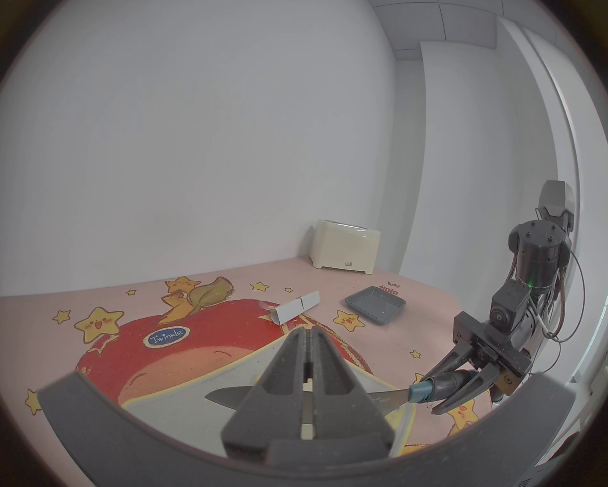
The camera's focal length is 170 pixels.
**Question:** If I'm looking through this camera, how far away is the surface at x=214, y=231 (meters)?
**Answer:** approx. 0.33m

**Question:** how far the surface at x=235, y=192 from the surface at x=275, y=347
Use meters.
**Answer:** approx. 0.32m

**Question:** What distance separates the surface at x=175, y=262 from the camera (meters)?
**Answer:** approx. 0.28m

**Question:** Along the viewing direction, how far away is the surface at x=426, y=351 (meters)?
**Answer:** approx. 0.21m

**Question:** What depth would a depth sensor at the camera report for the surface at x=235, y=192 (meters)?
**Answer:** approx. 0.35m

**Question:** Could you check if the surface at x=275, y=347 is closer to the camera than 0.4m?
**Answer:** yes

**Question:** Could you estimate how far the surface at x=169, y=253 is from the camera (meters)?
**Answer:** approx. 0.27m

